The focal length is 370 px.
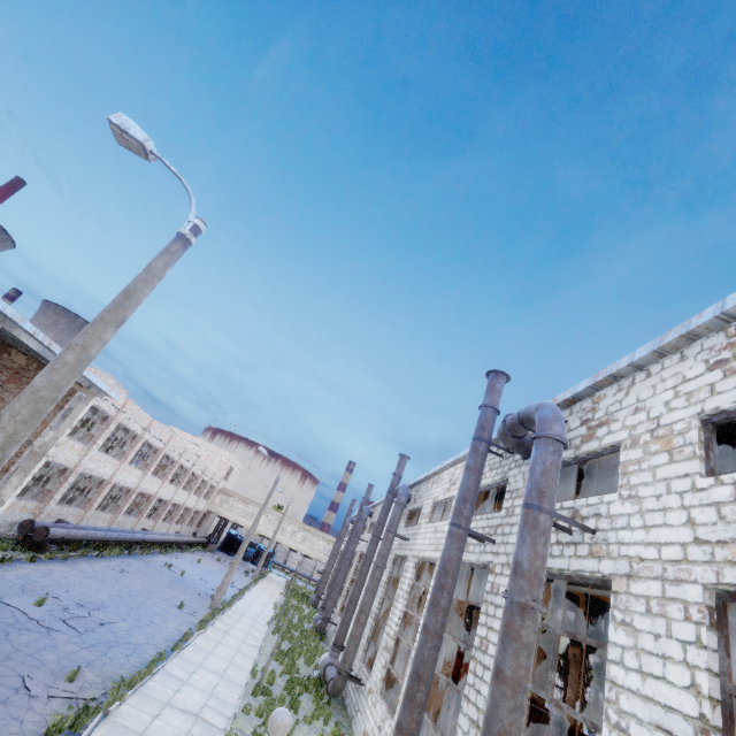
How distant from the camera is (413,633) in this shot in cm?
1603

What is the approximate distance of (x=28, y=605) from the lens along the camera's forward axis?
13164 mm

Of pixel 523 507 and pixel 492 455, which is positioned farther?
pixel 492 455

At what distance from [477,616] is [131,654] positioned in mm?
43088

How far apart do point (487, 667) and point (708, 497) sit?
6.32 metres

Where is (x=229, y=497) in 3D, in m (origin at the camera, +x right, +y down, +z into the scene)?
(-20.02, 18.69, 53.16)

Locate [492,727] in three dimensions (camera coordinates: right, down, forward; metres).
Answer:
(1.91, 5.51, 5.64)

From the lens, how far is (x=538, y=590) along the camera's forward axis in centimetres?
648

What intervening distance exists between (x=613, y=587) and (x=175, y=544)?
45581mm

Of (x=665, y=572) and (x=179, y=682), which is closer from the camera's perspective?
(x=665, y=572)

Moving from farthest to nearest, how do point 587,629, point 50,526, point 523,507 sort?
point 587,629 > point 50,526 > point 523,507

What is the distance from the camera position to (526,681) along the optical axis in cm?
588

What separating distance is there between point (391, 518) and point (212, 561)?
33482mm

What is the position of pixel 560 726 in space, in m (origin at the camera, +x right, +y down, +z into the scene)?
(11.82, 21.98, 22.58)

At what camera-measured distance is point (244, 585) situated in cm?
3675

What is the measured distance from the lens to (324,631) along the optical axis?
29750mm

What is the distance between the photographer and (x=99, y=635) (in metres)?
13.5

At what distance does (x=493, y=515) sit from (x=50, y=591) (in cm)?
1798

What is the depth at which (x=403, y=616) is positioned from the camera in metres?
15.6

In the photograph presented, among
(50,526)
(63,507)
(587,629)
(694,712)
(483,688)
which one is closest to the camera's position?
(694,712)

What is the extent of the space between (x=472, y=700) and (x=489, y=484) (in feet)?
19.0

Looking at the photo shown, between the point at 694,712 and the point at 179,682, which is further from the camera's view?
the point at 179,682

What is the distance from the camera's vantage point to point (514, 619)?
629 centimetres
